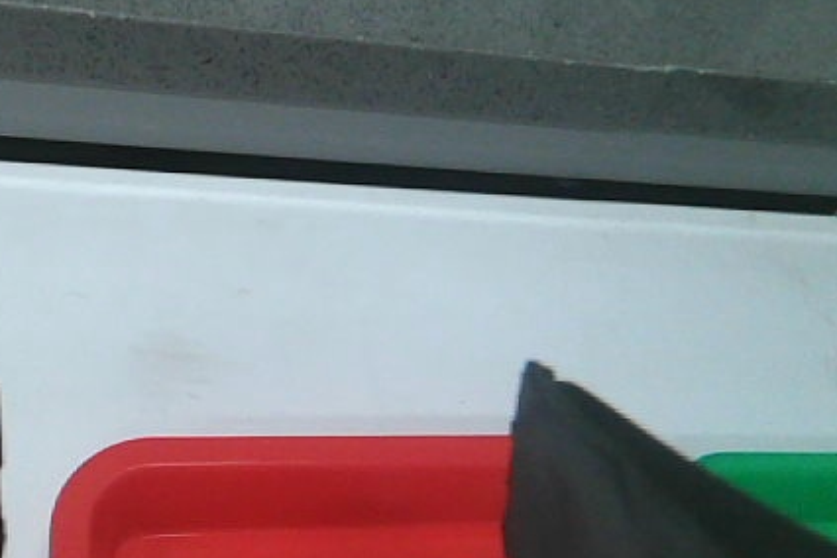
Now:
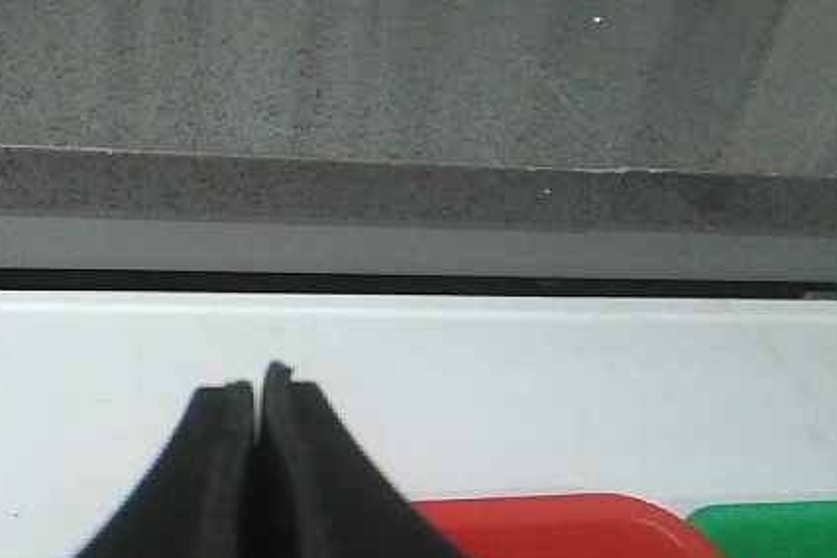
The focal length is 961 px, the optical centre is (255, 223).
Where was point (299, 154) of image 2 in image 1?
[308, 29]
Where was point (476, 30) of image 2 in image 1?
out of view
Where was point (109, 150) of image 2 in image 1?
[91, 12]
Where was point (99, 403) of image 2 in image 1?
[70, 297]
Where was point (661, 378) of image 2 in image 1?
[676, 297]
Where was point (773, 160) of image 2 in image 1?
[833, 65]
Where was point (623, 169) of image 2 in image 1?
[669, 68]
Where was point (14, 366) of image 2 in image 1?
out of view
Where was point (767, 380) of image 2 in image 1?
[787, 305]
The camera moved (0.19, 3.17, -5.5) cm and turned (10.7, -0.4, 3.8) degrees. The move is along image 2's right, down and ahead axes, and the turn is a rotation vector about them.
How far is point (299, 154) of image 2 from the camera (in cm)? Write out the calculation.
Match in image 1: (308, 29)
Lens distortion: small
Without the rotation = (308, 29) rotated by (-10.7, 0.4, -3.8) degrees = (307, 208)
Shift in y = 208 - 154 = 54 px
Pixels from centre = 208 - 223 = -15 px
Depth = (focal length * move down - pixels from centre * move ahead) / shift = (961 * 3.17 - (-15) * (-5.5)) / 54 = (3046.37 - 82.5) / 54 = 2963.87 / 54 = 54.9 cm
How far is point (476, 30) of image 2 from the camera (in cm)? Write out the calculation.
Match in image 1: out of view, so can't triangulate
Depth by eye: about 74.0 cm
